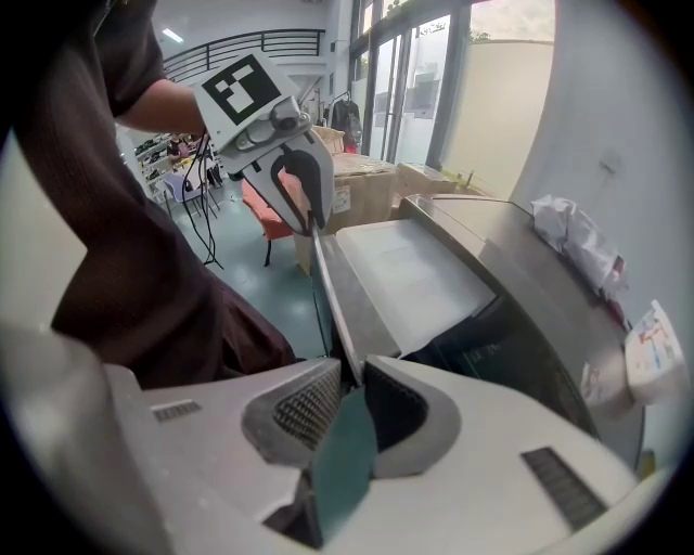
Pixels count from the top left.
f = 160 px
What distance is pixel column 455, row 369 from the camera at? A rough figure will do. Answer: roughly 18 cm
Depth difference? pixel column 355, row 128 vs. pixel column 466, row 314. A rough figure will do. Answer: roughly 180 cm
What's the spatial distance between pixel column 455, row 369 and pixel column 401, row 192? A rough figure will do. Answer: roughly 143 cm
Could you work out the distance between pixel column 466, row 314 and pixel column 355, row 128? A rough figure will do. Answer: roughly 286 cm
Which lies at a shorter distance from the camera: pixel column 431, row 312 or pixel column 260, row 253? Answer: pixel column 431, row 312
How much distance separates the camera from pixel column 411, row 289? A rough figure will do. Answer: roughly 16 cm
